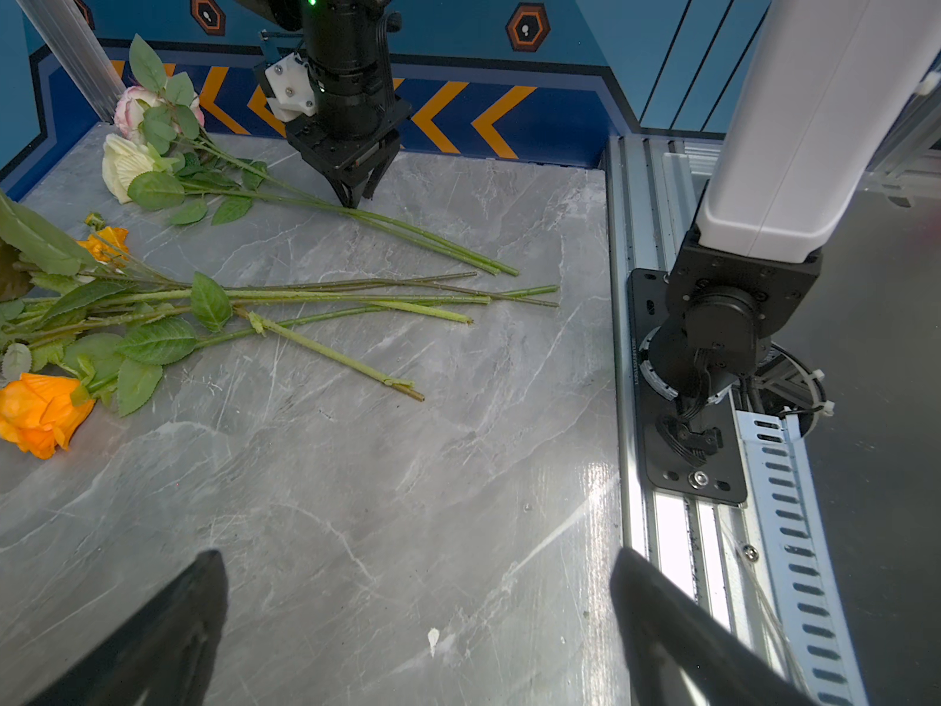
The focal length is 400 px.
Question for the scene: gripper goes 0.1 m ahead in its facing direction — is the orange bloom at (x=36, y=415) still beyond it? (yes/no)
yes
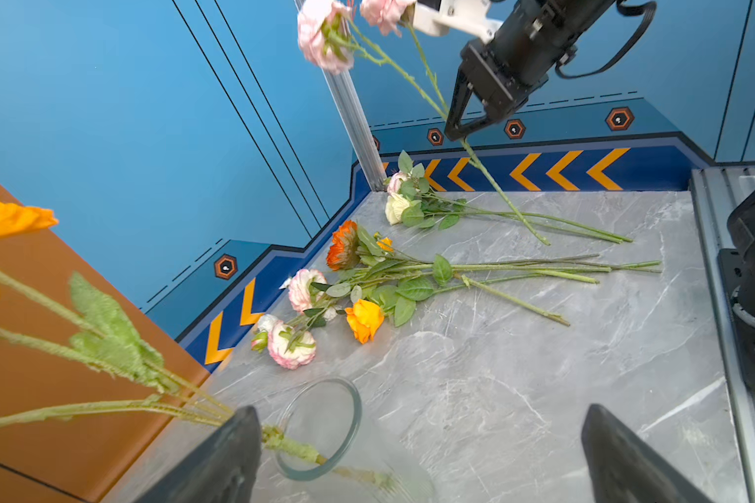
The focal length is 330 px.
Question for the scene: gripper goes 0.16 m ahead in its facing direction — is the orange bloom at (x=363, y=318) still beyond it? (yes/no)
yes
